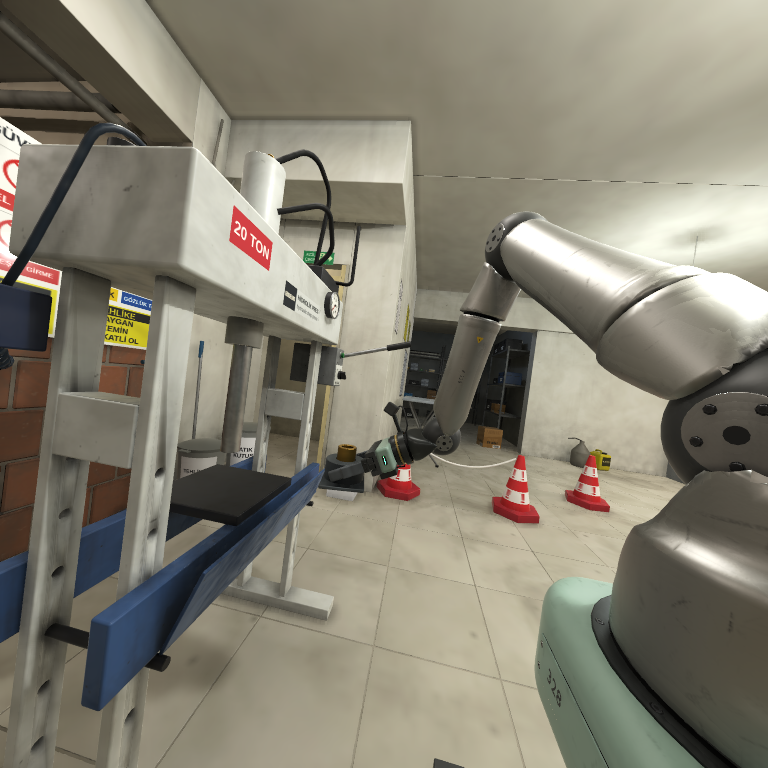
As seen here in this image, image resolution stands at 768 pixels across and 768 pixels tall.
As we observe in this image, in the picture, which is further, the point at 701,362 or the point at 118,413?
the point at 118,413

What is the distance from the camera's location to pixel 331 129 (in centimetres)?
175.4

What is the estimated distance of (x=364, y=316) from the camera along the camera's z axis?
2.17 meters

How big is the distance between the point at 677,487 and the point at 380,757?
4902mm

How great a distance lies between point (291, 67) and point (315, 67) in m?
0.14

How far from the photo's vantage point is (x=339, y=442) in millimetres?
2195

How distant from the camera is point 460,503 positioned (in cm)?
217.8

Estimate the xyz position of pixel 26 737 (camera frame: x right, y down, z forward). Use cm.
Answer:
(-59.1, 58.4, 45.3)

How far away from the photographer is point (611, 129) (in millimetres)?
1586

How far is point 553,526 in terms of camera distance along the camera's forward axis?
6.529ft

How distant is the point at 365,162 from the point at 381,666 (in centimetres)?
243.7

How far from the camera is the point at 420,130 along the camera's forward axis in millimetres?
1748

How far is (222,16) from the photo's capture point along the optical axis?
130.0 cm

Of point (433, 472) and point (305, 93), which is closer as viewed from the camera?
point (305, 93)

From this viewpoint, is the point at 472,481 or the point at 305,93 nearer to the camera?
the point at 305,93

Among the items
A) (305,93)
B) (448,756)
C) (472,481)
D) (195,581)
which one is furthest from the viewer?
(472,481)

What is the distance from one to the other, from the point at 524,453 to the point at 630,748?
15.955 feet

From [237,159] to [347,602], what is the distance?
262.5 centimetres

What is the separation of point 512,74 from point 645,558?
211.4 cm

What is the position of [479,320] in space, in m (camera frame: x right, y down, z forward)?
(0.165, -0.110, 0.473)

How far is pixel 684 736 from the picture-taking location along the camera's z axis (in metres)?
0.14

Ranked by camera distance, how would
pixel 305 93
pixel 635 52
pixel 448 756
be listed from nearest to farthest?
pixel 448 756
pixel 635 52
pixel 305 93

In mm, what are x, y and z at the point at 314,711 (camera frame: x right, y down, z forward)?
(-183, 861, 720)
